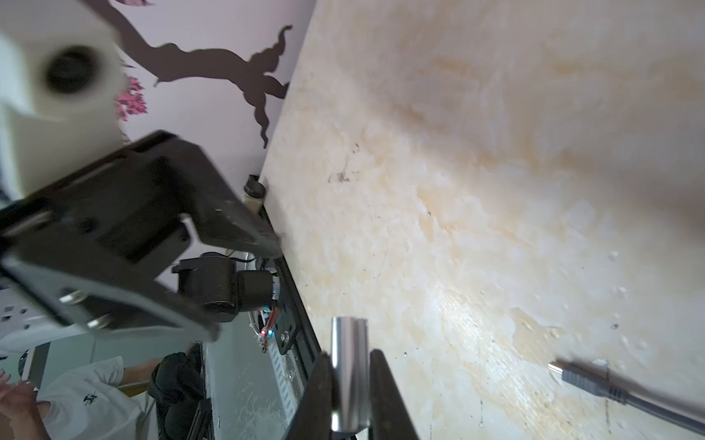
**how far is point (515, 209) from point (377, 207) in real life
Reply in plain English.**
It comes to 14.5 centimeters.

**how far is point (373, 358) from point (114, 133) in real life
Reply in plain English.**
It comes to 16.2 centimeters.

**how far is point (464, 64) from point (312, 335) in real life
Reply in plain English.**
It comes to 35.3 centimeters.

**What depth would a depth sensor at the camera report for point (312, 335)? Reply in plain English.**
Close to 39.1 centimeters.

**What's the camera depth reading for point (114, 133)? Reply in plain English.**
I'd say 14.0 centimeters.

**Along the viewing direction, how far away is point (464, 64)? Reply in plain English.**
It's 23.9 centimeters away.

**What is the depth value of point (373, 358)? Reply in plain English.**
8.9 centimeters from the camera.

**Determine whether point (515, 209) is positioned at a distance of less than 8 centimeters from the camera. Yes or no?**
no

